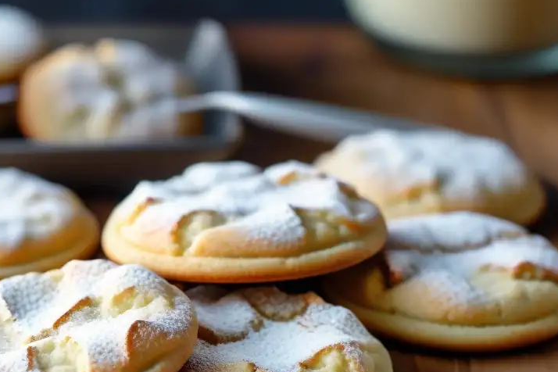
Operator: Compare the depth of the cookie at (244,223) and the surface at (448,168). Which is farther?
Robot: surface at (448,168)
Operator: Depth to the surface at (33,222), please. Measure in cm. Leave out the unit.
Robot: 47.9
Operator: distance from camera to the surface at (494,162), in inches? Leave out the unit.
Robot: 20.1
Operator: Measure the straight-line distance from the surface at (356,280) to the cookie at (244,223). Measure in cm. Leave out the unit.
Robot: 3.8
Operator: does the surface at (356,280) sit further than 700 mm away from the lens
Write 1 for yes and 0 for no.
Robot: 0
